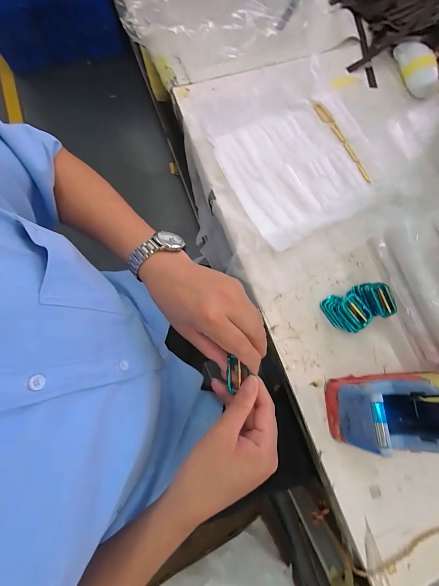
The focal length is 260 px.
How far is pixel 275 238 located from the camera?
37.9cm

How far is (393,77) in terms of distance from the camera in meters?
0.465

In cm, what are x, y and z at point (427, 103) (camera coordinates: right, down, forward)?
(40.4, -36.7, 45.8)

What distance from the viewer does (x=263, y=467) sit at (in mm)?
252

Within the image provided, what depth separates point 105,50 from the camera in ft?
4.629

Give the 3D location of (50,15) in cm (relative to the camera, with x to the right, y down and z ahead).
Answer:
(-84.7, -141.1, 133.3)

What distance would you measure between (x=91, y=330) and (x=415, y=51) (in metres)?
0.722

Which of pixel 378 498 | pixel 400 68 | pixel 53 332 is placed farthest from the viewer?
pixel 400 68

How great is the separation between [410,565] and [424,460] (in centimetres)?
10.8

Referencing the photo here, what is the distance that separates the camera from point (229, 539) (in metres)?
0.643

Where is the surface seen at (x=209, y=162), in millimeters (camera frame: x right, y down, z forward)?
(-14, -222, 435)

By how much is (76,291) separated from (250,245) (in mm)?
234

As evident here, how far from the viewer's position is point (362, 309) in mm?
337

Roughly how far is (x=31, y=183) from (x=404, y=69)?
64.8cm

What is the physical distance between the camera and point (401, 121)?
45.7 centimetres

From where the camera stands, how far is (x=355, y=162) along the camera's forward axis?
1.402 ft

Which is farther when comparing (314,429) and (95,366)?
(314,429)

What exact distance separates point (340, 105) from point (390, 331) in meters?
0.414

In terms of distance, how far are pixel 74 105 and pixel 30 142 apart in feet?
5.617

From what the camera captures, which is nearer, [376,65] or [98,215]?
[98,215]

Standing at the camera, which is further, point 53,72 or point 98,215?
point 53,72

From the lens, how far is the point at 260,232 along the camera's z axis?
1.264ft

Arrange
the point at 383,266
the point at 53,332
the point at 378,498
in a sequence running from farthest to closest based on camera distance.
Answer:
the point at 383,266 > the point at 378,498 > the point at 53,332
